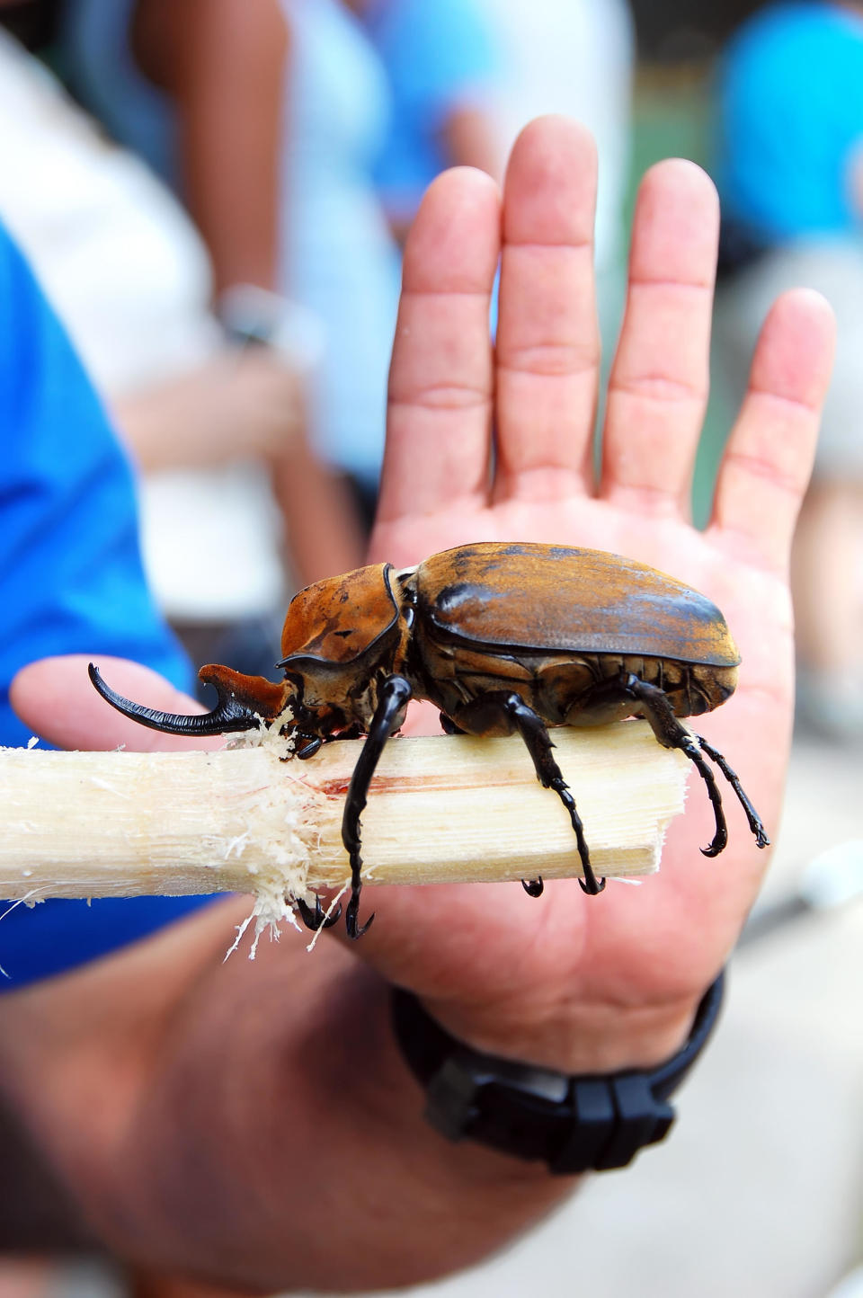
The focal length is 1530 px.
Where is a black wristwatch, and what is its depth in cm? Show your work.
Position in the image: (546, 1096)
Opposite edges: (421, 1083), (672, 1108)
Size in the image = √((672 − 421)² + (1108 − 1083)²) = 252 px
Real size ≈ 5.0 cm
Distance = focal length × real size / size in the image = 1530 × 5.0 / 252 = 30.4 cm
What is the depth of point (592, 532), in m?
0.327
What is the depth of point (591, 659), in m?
0.272
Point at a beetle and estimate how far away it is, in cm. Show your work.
Position in the image: (484, 667)
Opposite edges: (100, 693), (739, 657)
Size in the image = √((739 − 100)² + (693 − 657)²) = 640 px
Real size ≈ 11.6 cm
Distance = focal length × real size / size in the image = 1530 × 11.6 / 640 = 27.7 cm
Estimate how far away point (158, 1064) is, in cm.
35.7
